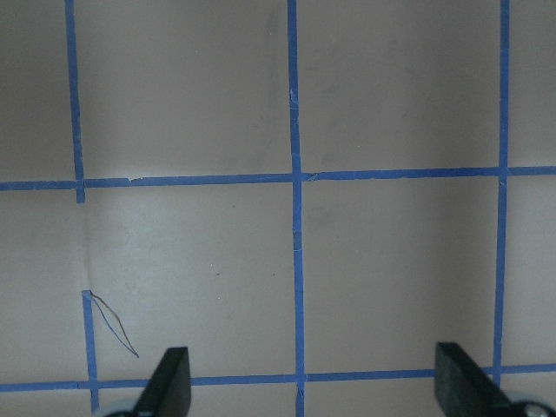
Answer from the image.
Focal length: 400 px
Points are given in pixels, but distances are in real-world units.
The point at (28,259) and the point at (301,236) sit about 31.7cm from each other.
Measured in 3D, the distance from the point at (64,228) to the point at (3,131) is 12.7cm.
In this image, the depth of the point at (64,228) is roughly 46.2cm.
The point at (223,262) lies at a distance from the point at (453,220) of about 27.3cm.
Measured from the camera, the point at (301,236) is 46.9cm away.
